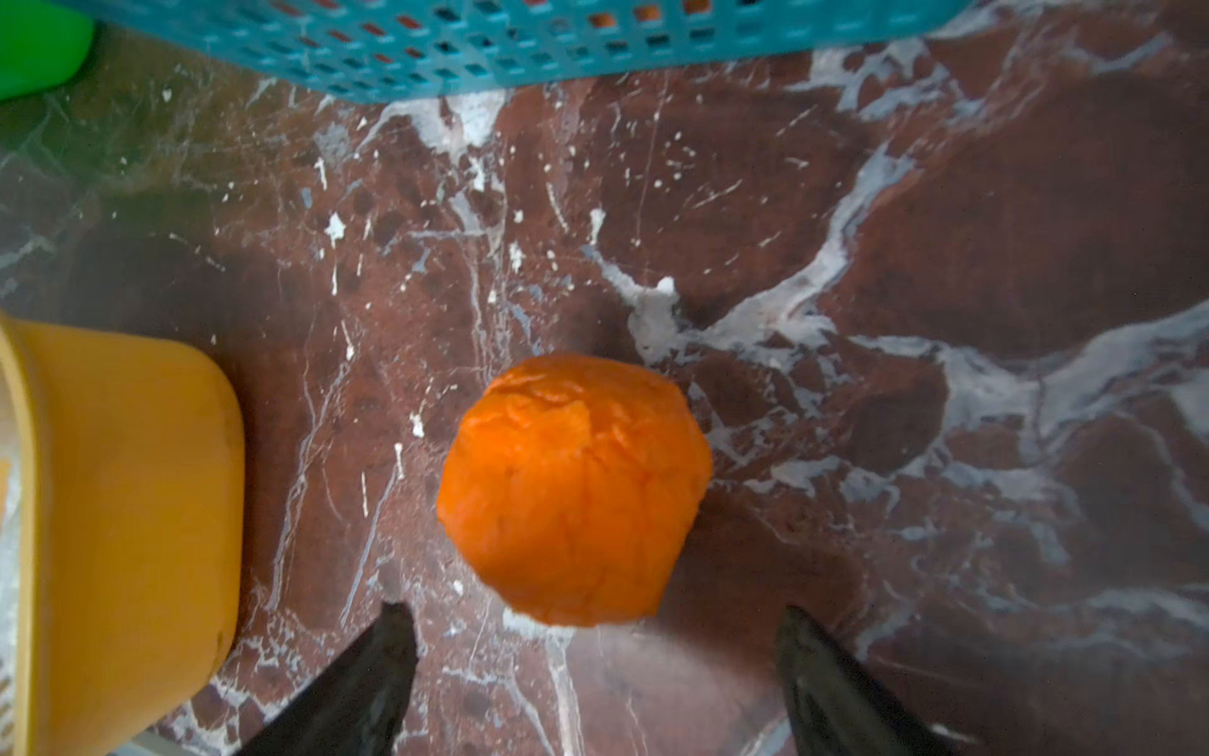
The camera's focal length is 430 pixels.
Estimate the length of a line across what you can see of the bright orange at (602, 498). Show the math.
Actual span ~ 5.0 cm
Opposite edges: (455, 440), (687, 532)
Apparent span = sqrt((687 - 455)**2 + (532 - 440)**2) = 250 px
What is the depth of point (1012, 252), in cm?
9.9
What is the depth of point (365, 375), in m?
0.162
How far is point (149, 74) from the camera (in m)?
0.205
